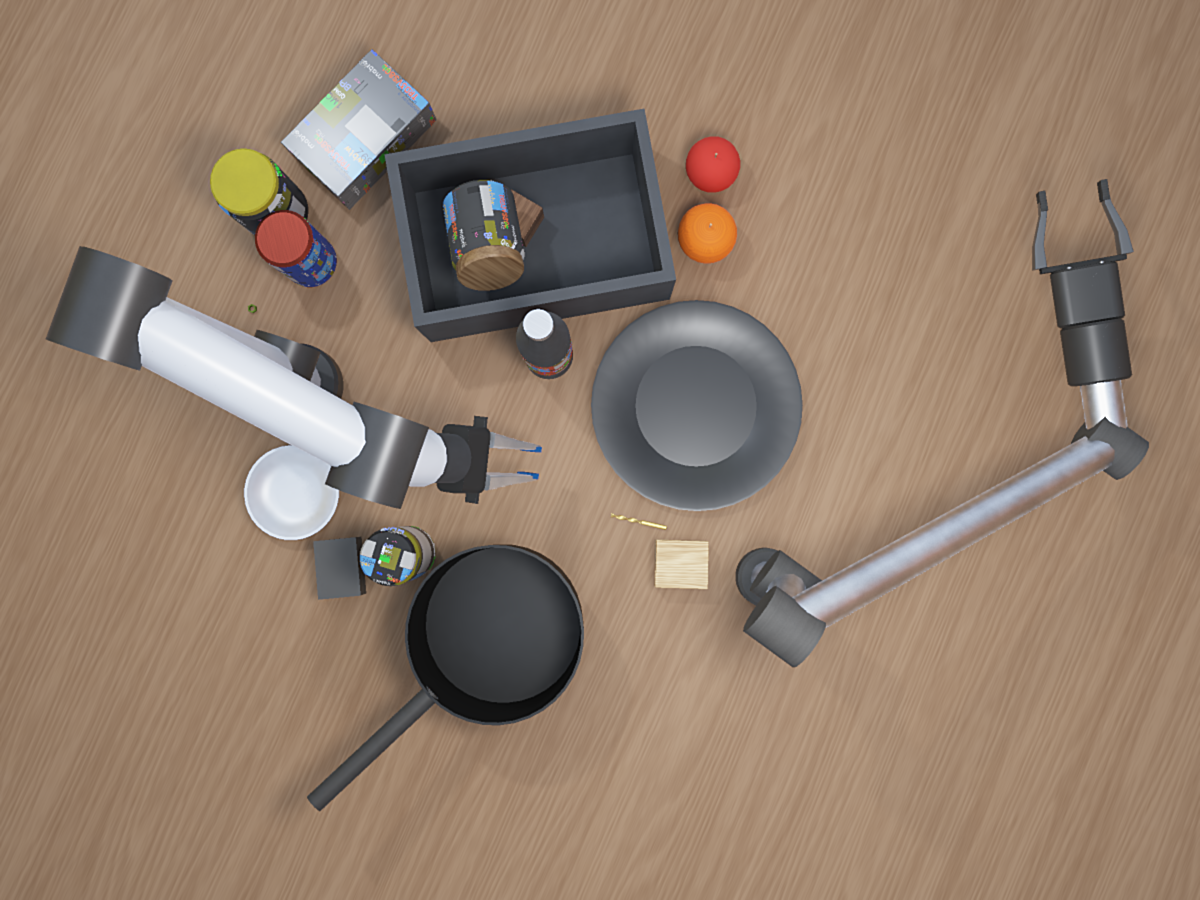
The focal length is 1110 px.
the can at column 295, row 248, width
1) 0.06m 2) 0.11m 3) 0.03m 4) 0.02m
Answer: 1
